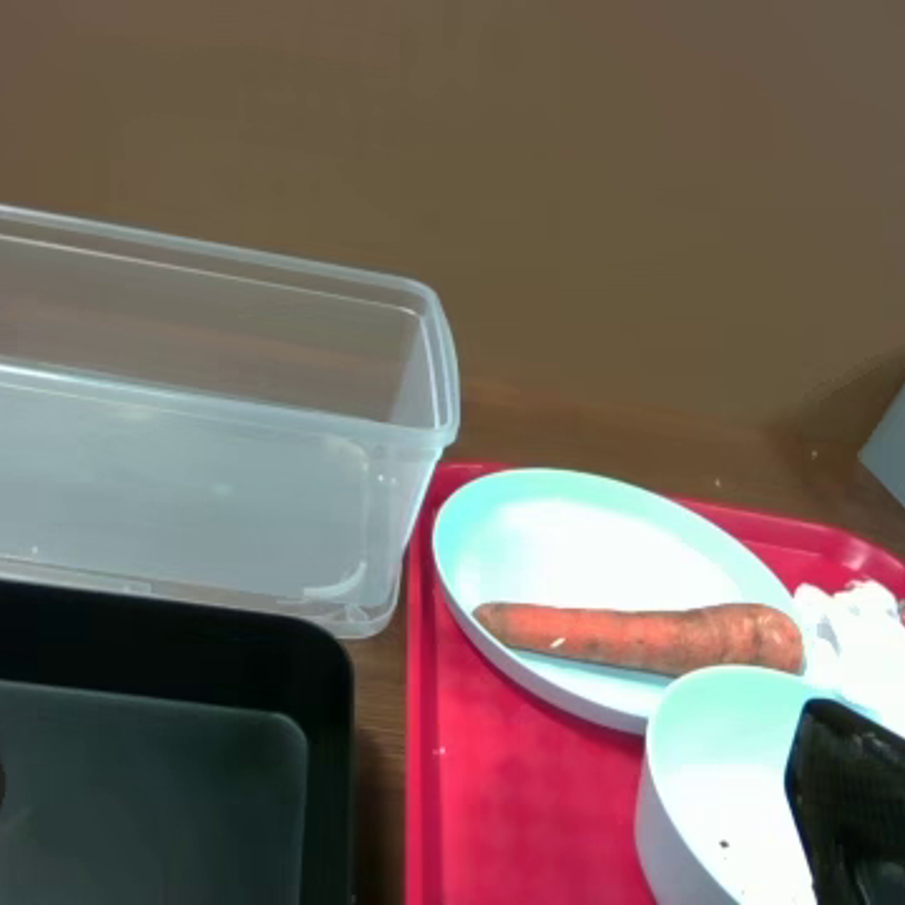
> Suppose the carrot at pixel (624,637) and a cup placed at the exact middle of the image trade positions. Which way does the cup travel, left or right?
right
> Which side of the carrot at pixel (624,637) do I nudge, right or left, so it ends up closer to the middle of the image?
right
